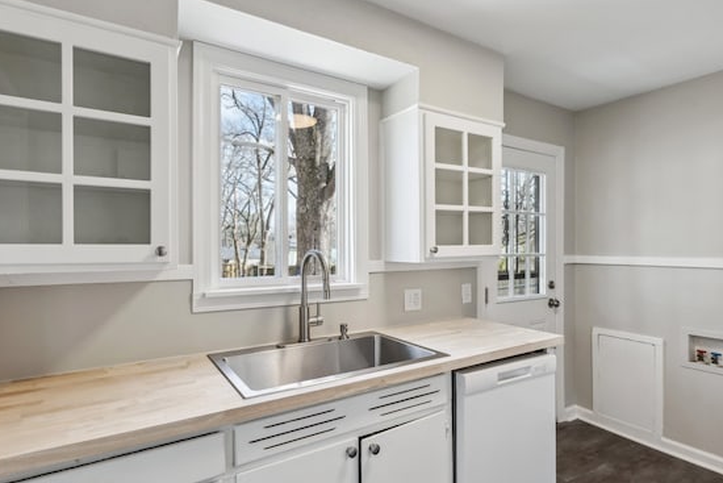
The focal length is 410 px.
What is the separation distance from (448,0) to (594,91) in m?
1.66

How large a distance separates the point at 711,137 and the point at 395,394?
2.69 metres

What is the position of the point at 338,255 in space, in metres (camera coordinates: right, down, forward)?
(-0.13, 0.08, 2.19)

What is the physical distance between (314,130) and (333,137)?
4.3 inches

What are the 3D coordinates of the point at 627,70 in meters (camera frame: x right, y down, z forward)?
(1.66, -1.07, 2.63)

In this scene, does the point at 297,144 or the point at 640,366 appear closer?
the point at 297,144

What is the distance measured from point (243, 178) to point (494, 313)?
1.84 m

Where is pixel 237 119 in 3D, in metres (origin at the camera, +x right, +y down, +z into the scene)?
(-0.59, -0.57, 1.90)

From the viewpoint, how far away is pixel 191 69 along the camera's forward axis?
171 cm

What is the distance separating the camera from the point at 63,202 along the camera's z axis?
119 cm

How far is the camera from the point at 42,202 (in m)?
1.17

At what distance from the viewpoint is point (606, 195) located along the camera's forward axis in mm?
3167

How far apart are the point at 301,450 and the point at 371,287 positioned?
3.36 ft

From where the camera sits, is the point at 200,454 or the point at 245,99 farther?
the point at 245,99

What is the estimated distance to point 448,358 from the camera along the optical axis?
1623 mm

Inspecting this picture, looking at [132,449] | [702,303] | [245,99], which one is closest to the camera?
[132,449]

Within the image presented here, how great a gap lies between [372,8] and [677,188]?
92.9 inches

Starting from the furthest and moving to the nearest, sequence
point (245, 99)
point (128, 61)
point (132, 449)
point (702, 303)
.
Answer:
1. point (702, 303)
2. point (245, 99)
3. point (128, 61)
4. point (132, 449)

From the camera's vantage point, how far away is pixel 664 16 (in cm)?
203

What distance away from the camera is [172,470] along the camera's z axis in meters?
1.05

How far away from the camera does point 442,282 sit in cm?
244

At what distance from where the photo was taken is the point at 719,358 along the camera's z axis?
261 cm

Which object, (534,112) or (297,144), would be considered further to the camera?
(534,112)
